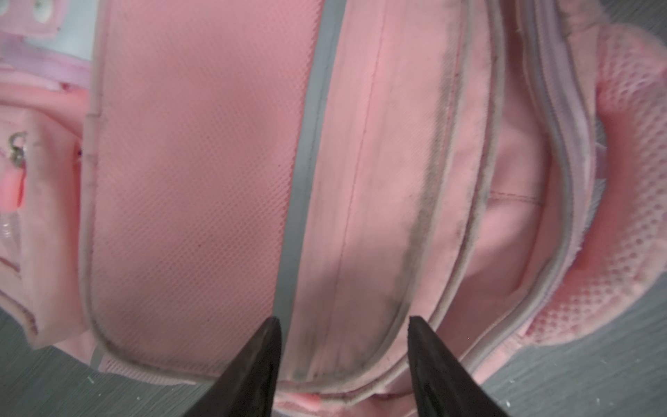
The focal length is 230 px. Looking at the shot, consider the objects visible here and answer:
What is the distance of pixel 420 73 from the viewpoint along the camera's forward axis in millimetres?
100

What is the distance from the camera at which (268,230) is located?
114 millimetres

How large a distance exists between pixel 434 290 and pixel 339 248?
5.4 centimetres

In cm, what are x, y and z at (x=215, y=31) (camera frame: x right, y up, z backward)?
(-5.7, 7.2, -10.7)

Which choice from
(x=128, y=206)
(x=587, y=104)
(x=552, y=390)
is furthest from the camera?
(x=552, y=390)

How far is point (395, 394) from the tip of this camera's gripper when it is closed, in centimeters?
7.1

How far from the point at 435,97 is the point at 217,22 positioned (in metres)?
0.103

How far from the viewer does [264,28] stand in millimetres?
102

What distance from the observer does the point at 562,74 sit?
0.094m

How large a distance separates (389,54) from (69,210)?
0.177 meters

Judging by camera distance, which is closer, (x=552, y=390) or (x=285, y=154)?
(x=285, y=154)

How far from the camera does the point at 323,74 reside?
0.099 meters

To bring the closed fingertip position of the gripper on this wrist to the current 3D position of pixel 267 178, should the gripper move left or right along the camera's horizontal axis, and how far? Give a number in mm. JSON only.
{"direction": "left", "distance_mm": 33}

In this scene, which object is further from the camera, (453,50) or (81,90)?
(81,90)

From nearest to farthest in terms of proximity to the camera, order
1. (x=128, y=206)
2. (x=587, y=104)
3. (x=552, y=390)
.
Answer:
(x=587, y=104), (x=128, y=206), (x=552, y=390)

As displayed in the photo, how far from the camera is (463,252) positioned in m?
0.117

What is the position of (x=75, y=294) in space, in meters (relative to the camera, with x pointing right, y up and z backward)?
(-0.144, -0.048, -0.127)

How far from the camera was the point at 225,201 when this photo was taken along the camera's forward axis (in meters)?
0.113

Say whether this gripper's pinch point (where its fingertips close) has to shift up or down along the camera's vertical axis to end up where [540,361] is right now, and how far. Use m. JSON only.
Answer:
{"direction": "down", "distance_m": 0.046}

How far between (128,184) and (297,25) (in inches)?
4.19

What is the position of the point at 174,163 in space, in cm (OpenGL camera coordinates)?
(-8.0, 1.7, -11.3)

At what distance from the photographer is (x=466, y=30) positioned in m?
0.098

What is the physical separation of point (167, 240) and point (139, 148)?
0.044 m

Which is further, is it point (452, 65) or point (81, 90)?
point (81, 90)

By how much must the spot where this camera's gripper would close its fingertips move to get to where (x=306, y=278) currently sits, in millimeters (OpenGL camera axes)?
(-16, 14, -22)

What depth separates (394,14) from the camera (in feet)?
0.314

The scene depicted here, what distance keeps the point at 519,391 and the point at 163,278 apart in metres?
0.224
